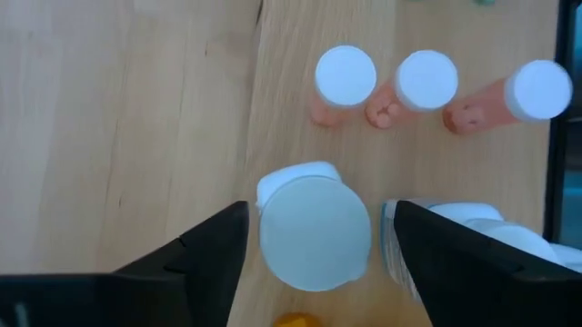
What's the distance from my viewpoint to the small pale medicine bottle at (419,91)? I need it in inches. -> 5.0
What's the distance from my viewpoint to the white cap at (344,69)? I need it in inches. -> 5.0
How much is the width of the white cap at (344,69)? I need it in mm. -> 26
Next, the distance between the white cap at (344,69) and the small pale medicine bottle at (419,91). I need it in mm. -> 34
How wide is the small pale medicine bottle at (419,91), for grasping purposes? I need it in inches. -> 0.9
